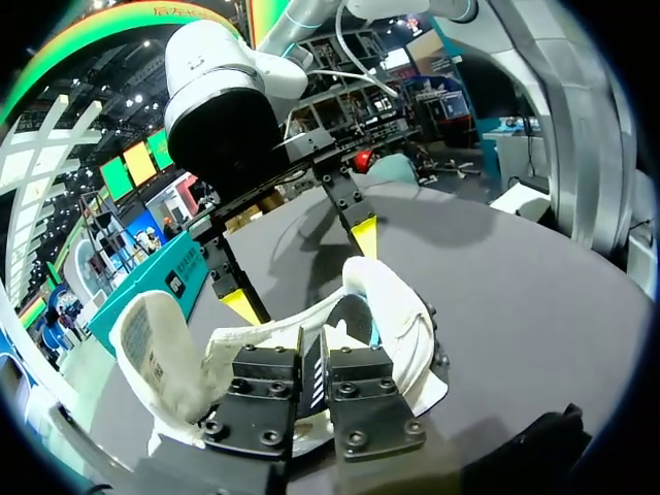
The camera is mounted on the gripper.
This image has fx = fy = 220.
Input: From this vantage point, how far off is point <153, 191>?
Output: 534.4 cm.
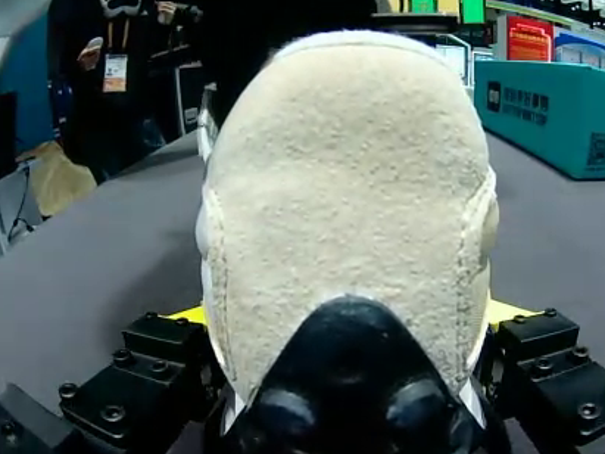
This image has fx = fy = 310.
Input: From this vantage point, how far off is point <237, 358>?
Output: 6.6 cm.
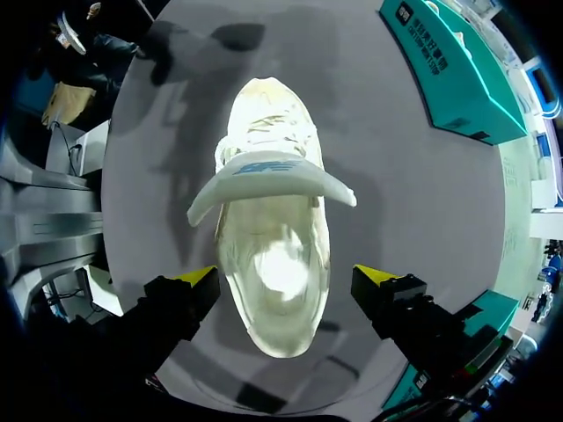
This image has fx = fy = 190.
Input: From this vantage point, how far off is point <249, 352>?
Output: 22.4 cm.
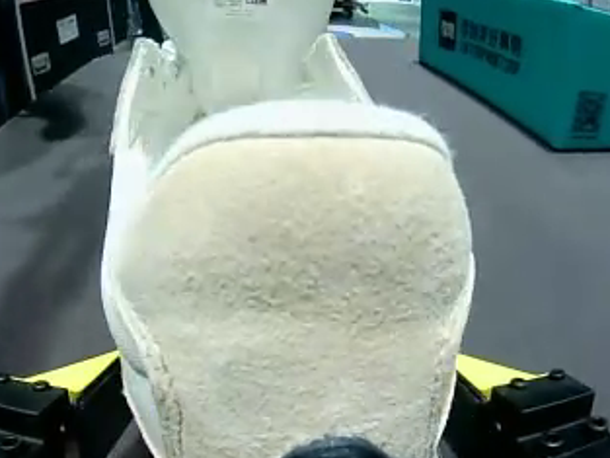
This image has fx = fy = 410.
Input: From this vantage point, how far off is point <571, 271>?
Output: 20.1 cm.
